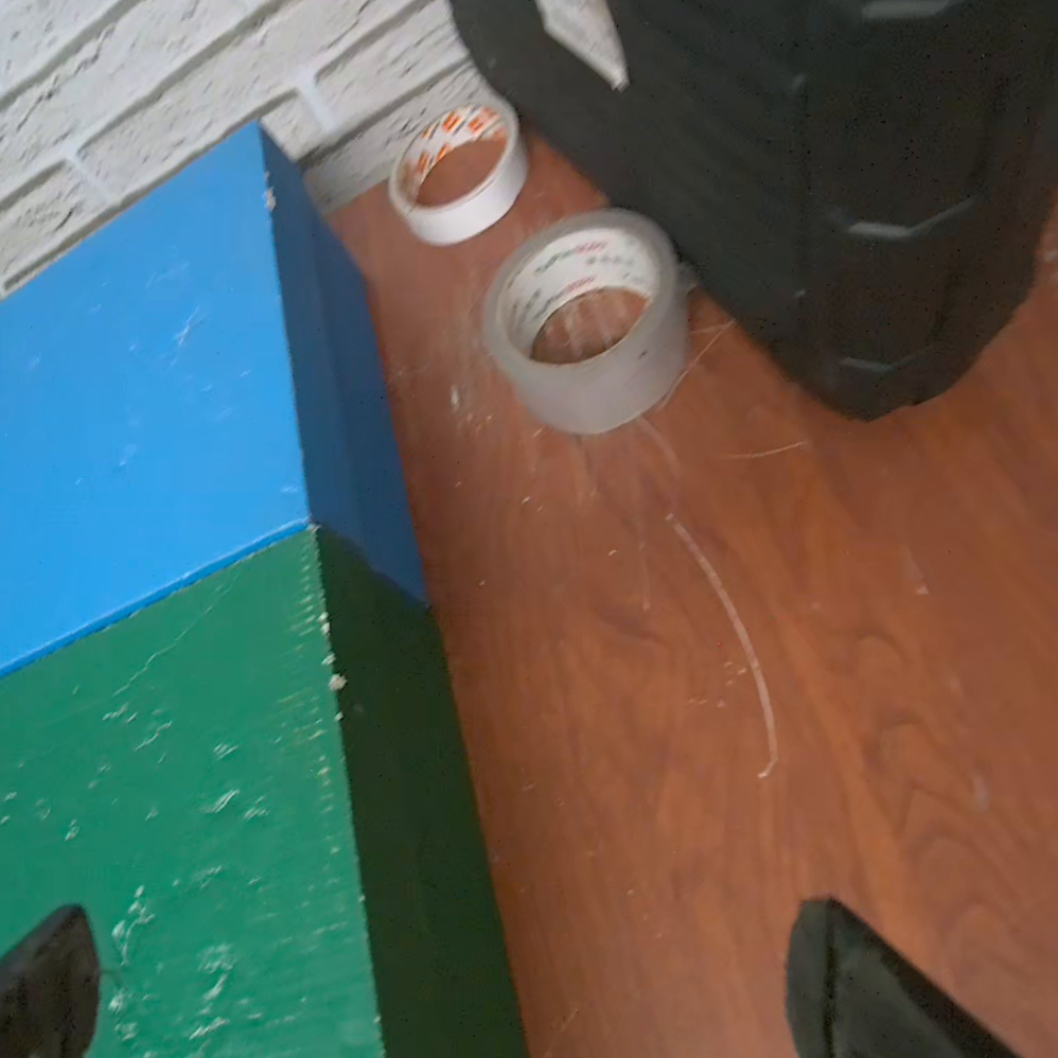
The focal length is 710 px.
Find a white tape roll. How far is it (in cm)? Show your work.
Pixel: (607, 248)
Opposite edges: (538, 233), (652, 407)
Apparent span = √((652 − 538)² + (407 − 233)²) = 208 px
Real span ≈ 10.4 cm
Distance = focal length × real span ÷ apparent span = 710 × 10.4 ÷ 208 = 35.5 cm
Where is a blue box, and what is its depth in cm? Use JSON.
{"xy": [148, 416], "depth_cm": 34.7}
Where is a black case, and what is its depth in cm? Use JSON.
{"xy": [841, 129], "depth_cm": 18.8}
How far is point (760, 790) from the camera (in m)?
0.287
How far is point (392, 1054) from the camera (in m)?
0.206
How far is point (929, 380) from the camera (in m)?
0.280
